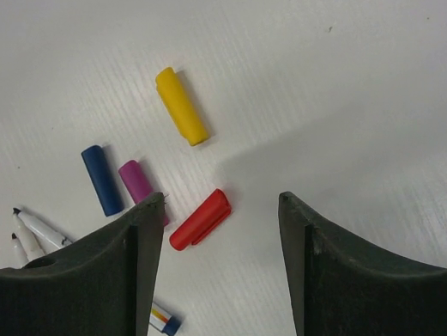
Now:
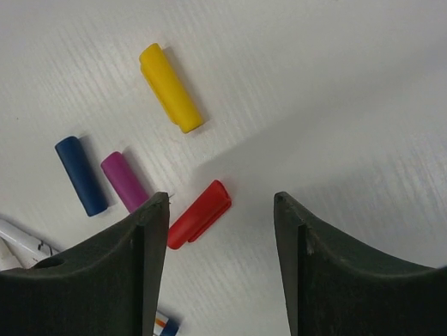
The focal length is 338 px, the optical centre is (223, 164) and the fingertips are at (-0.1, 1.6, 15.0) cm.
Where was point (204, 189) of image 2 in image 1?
[207, 196]
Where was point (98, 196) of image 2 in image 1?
[115, 198]
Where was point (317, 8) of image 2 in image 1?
[311, 38]
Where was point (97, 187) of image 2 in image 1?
[115, 191]
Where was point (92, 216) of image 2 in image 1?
[109, 216]
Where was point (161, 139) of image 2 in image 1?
[172, 150]
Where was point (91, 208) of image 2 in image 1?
[108, 209]
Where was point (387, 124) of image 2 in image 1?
[379, 141]
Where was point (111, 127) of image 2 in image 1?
[130, 138]
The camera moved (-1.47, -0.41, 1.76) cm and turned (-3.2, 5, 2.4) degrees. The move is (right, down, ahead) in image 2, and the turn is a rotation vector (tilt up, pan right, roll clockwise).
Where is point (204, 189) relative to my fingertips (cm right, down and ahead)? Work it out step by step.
In image 1: (207, 196)
Lens distortion: small
With the camera's turn undone = (207, 196) rotated by (3.2, -5, -2.4) degrees = (178, 178)
Parallax in x = 178 - 204 = -26 px
Pixels from centre = 178 - 223 = -45 px
Depth = (focal length * move right - pixels from centre * move ahead) / parallax = (338 * (-1.47) - (-45) * 1.76) / (-26) = (-496.86 - (-79.2)) / (-26) = -417.66 / (-26) = 16.1 cm
Right of the camera = (x - centre x) * depth / focal length = (204 - 223) * 16.1 / 338 = -0.9 cm
Down from the camera = (y - centre y) * depth / focal length = (189 - 164) * 16.1 / 338 = 1.2 cm
From the fingertips = (right, down, depth) - fingertips = (-0.9, 1.2, 16.1) - (-0.1, 1.6, 15.0) = (-0.8, -0.4, 1.1) cm
Between the fingers? maybe
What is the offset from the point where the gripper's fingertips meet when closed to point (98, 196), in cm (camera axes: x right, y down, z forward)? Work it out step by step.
In image 1: (115, 198)
Lens distortion: small
With the camera's turn undone = (115, 198) rotated by (3.2, -5, -2.4) degrees = (83, 185)
Parallax in x = 83 - 98 = -15 px
Pixels from centre = 83 - 223 = -140 px
Depth = (focal length * move right - pixels from centre * move ahead) / parallax = (338 * (-1.47) - (-140) * 1.76) / (-15) = (-496.86 - (-246.4)) / (-15) = -250.46 / (-15) = 16.7 cm
Right of the camera = (x - centre x) * depth / focal length = (98 - 223) * 16.7 / 338 = -6.2 cm
Down from the camera = (y - centre y) * depth / focal length = (196 - 164) * 16.7 / 338 = 1.6 cm
From the fingertips = (right, down, depth) - fingertips = (-6.2, 1.6, 16.7) - (-0.1, 1.6, 15.0) = (-6.1, 0.0, 1.7) cm
Between the fingers? no
